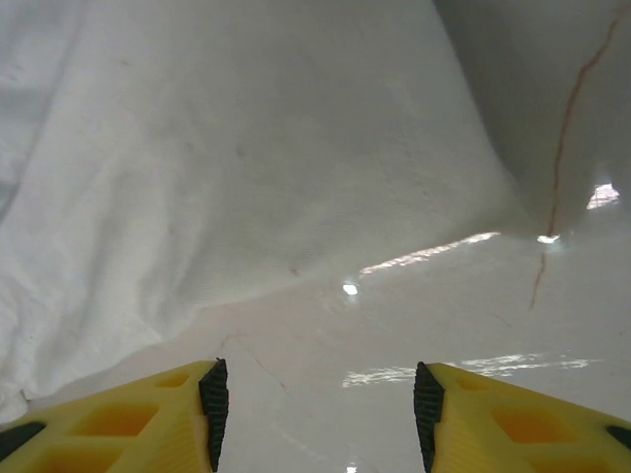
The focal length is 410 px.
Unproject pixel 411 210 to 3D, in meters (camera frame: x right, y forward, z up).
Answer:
(0.025, 0.106, 0.007)

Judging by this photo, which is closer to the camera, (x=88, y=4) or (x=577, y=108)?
(x=577, y=108)

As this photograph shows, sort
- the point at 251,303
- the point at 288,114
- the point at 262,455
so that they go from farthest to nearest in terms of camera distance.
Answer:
the point at 262,455 → the point at 251,303 → the point at 288,114

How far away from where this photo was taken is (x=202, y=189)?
133 millimetres

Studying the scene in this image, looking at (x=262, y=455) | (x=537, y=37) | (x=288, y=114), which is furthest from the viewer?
(x=262, y=455)

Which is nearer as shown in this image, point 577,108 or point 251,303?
point 577,108

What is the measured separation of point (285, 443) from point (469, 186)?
0.630ft

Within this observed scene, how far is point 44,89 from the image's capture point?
0.135 m

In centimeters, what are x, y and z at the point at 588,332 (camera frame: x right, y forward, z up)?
(7.3, 10.7, -2.5)

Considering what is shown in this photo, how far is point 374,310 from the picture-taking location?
0.134 metres

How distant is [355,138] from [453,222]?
33 mm

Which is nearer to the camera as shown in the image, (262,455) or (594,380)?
(594,380)

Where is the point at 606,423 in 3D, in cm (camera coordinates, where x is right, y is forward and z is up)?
(4.6, 6.4, -3.0)

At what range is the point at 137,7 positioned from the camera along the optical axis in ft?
0.339

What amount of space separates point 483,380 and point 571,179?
0.047m

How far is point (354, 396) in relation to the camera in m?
0.170

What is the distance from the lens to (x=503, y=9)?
74 millimetres

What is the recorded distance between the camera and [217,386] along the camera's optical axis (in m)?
0.086

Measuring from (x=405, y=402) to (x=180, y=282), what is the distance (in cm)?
10.4

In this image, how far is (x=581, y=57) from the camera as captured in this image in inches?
2.90

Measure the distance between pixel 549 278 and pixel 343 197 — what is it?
0.057 metres

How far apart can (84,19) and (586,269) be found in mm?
148

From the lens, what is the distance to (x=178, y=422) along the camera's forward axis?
64mm
